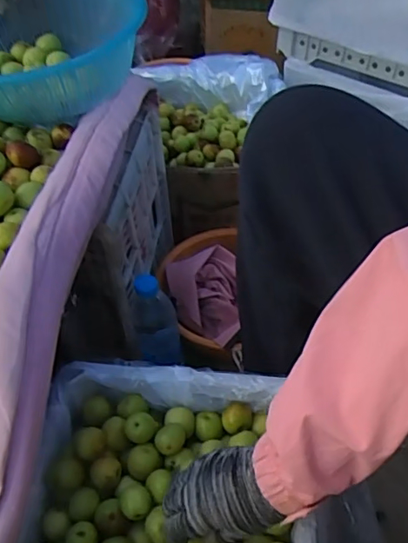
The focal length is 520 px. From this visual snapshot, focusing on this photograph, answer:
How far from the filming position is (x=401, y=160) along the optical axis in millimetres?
453

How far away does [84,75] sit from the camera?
0.61 meters

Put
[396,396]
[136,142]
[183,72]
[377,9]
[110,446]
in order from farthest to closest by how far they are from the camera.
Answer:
[183,72] > [377,9] > [136,142] > [110,446] > [396,396]

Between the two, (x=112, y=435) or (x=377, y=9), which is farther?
(x=377, y=9)

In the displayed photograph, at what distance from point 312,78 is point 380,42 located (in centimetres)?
16.9

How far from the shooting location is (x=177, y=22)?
1559mm

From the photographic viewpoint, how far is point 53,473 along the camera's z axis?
0.51m

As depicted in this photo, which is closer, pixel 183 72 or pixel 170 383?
pixel 170 383

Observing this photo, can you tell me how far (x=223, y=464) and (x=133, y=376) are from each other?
0.581 feet

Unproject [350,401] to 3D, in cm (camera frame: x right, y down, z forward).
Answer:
(10.3, 9.2, 36.0)

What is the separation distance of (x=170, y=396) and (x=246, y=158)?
0.28 metres

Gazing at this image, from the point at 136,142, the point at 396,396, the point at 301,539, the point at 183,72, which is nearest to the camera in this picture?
the point at 396,396

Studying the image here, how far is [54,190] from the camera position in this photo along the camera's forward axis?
0.55 m

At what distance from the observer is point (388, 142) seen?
0.46 metres

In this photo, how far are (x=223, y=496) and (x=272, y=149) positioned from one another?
0.30 meters

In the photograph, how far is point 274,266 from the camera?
506 mm

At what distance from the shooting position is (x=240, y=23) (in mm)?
1492

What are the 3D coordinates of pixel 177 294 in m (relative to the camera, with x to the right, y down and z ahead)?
(-0.042, 0.039, 0.839)

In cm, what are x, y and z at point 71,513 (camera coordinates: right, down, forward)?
(-13.0, 23.9, 50.5)

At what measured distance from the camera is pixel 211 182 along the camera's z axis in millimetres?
890

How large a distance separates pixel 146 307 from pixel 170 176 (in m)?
0.27

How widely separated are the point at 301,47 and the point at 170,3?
595 mm

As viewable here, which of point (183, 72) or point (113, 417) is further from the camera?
point (183, 72)
